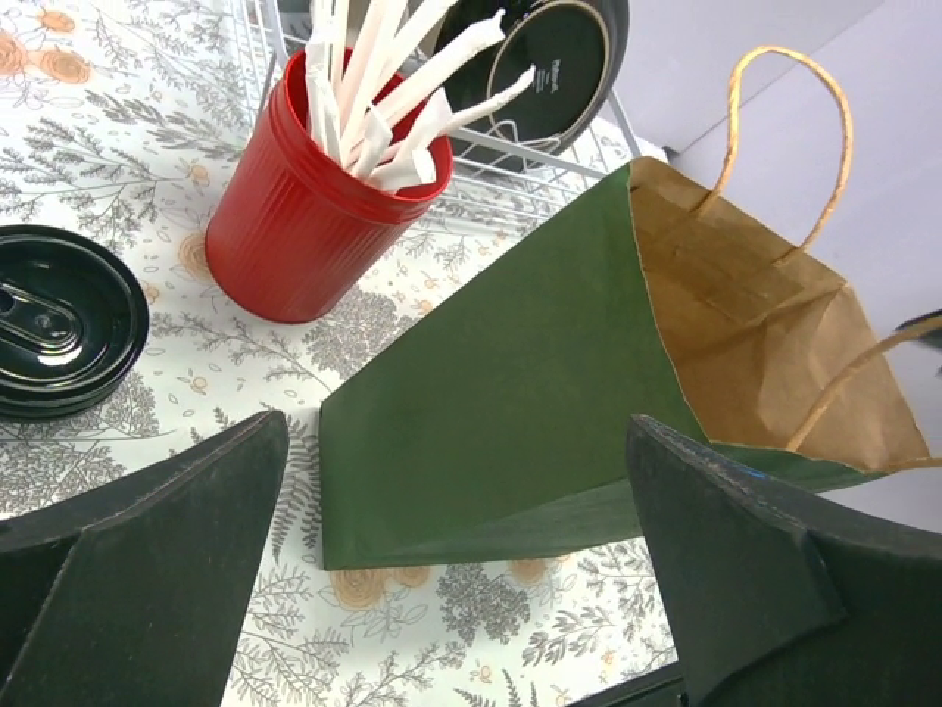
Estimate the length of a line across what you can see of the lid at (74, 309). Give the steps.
Physical size ≈ 9.1 cm
Endpoints: (74, 234), (74, 413)
Size in the image = 413 - 234 = 179 px
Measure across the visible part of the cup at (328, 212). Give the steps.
Physical size ≈ 9.8 cm
Endpoints: (240, 160), (387, 248)
Size in the image = √((387 - 240)² + (248 - 160)²) = 171 px
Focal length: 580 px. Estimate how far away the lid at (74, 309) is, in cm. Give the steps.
Distance from the camera = focal length × physical size / size in the image = 580 × 9.1 / 179 = 29.5 cm
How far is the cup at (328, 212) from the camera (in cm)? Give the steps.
Distance from the camera = focal length × physical size / size in the image = 580 × 9.8 / 171 = 33.2 cm
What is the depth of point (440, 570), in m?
0.41
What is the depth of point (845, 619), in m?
0.07
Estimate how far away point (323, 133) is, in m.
0.30
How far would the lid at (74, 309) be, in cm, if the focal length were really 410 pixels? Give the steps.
Distance from the camera = focal length × physical size / size in the image = 410 × 9.1 / 179 = 20.8 cm
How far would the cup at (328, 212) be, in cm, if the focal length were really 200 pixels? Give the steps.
Distance from the camera = focal length × physical size / size in the image = 200 × 9.8 / 171 = 11.5 cm
